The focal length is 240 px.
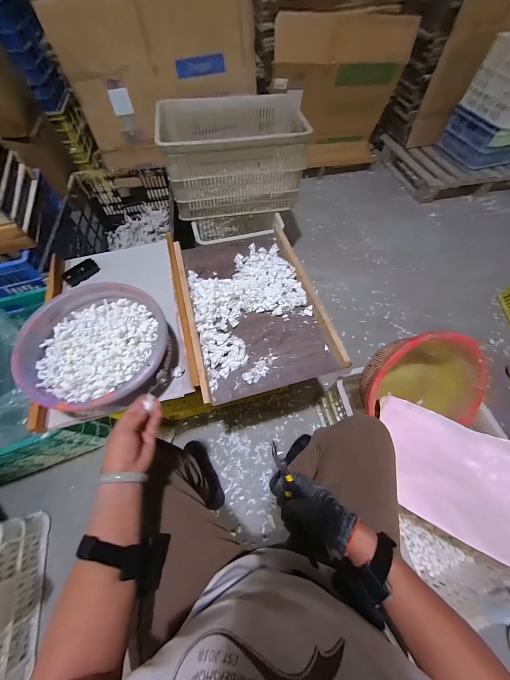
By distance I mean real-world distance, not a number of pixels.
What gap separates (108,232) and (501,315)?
219.1cm

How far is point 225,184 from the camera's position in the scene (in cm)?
104.9

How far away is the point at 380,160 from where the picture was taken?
202.6cm

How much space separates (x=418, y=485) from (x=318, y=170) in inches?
81.69

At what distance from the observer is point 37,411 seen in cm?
56.0

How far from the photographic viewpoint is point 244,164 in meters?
1.008

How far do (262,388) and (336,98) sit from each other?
1.936m

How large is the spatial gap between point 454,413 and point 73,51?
2.198m

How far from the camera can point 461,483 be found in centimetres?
63.6

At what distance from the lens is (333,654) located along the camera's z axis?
201 millimetres

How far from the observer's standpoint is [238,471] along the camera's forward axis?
89.4 centimetres

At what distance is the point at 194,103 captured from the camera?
3.461ft

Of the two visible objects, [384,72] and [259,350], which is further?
[384,72]

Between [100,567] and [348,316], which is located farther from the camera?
[348,316]

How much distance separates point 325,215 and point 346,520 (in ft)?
5.672

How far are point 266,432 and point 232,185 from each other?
107.9cm

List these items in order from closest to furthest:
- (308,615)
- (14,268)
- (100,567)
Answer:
(308,615) < (100,567) < (14,268)

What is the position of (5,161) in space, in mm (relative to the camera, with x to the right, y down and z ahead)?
(-889, -636, 843)

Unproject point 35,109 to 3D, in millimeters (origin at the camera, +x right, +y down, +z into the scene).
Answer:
(-1234, -1297, 1328)

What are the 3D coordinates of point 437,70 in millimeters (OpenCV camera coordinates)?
(1157, -1714, 1502)

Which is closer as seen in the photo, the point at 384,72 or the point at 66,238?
the point at 66,238

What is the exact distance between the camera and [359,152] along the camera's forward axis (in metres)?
1.733

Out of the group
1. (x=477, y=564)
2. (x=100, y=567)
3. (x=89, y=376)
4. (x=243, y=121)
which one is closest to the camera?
(x=100, y=567)
